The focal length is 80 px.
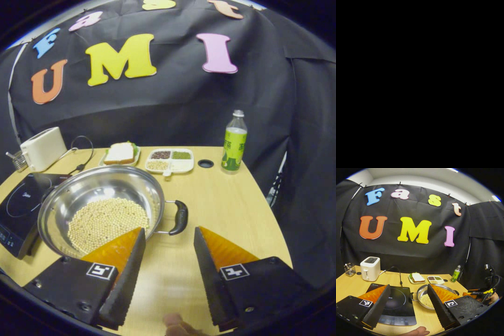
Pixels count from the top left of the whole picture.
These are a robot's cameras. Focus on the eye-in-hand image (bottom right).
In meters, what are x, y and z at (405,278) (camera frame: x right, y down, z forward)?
(-0.123, 0.266, 0.605)

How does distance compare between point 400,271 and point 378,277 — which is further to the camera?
point 400,271

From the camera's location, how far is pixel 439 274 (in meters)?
0.772

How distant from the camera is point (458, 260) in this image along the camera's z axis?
0.928m

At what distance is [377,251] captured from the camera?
66.1 centimetres

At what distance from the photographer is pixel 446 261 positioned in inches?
35.27

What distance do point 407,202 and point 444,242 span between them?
67.9 cm

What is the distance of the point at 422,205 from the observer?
2.282ft

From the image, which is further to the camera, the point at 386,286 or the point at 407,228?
the point at 407,228

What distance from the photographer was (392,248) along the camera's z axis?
2.302ft

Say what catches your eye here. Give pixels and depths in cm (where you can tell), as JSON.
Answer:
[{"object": "pot", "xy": [425, 300], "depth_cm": 34.2}, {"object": "small wire holder", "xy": [349, 270]}, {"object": "induction cooktop", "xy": [397, 306], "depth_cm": 25.1}]

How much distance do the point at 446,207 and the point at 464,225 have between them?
14.35 inches

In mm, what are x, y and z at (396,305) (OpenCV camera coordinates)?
(-102, 287, 253)

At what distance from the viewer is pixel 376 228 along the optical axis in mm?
615

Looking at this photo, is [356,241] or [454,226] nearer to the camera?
[356,241]

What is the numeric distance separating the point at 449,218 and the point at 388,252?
33.22 inches

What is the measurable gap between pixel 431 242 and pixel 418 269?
1.234 ft

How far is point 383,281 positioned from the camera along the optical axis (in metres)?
0.482
